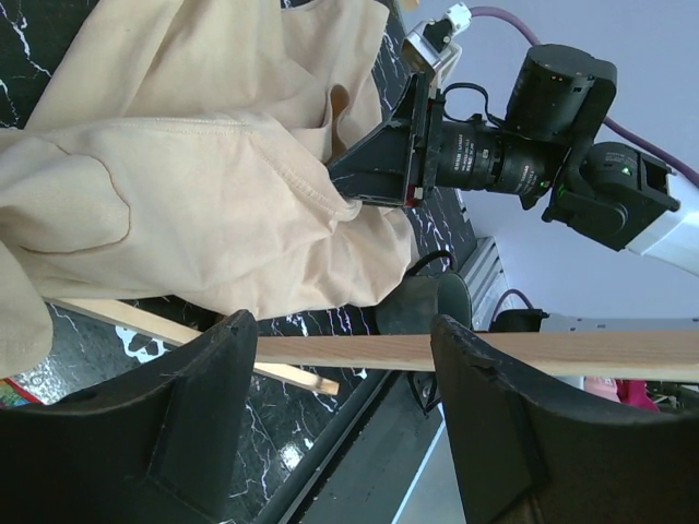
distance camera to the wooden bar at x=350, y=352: 231 millimeters
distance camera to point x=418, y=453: 547 millimeters
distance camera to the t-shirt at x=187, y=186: 259 millimeters
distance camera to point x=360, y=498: 452 millimeters
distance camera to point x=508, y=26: 661 millimeters
